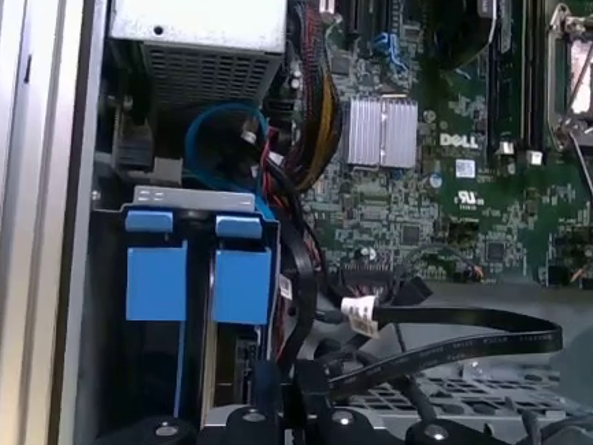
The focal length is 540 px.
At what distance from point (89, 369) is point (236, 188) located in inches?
4.02

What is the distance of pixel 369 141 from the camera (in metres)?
0.343

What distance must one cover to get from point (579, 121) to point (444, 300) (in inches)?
5.91

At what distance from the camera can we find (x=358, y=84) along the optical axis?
35.0 centimetres

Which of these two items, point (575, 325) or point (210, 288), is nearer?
point (210, 288)

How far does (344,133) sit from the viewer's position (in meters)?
0.346

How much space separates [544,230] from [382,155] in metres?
0.122

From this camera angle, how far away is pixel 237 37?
191 mm

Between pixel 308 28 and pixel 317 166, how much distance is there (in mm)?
69

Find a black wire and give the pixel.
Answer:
[453,315]

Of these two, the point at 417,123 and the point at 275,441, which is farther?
the point at 417,123

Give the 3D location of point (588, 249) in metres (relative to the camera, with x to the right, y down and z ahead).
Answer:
(0.191, 0.018, 0.374)

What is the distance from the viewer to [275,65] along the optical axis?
20.6cm

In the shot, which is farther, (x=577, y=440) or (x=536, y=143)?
(x=536, y=143)

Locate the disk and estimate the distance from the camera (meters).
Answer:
[241, 288], 0.195 meters

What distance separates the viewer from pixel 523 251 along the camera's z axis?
0.368m

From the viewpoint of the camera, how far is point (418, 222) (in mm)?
354

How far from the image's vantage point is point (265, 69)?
209 mm

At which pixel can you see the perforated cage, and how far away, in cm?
(460,395), 31.4 cm

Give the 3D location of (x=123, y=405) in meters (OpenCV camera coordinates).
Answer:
(-0.099, 0.105, 0.303)
